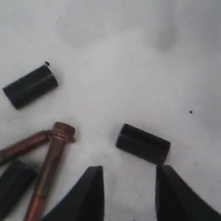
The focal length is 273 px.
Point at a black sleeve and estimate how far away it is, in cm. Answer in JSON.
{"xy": [143, 144], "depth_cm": 17.8}
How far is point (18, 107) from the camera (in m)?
0.19
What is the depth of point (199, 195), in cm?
18.4
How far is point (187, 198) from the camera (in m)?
0.09
